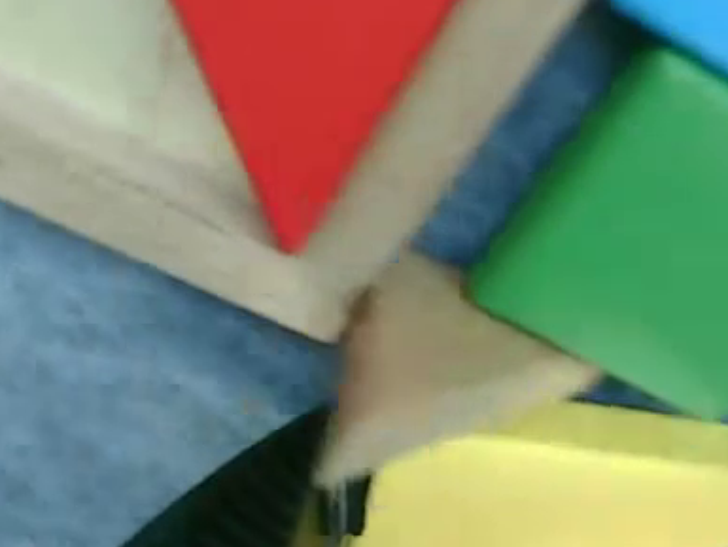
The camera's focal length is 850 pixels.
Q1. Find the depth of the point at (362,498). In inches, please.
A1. Close to 4.3 inches.

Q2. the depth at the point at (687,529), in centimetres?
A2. It's about 11.0 centimetres away.

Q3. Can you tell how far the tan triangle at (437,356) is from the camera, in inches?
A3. About 3.4 inches.

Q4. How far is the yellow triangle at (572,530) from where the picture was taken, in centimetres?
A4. Close to 11.2 centimetres.

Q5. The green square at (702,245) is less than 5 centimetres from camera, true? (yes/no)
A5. No.

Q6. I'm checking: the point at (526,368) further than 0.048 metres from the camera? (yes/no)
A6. Yes.

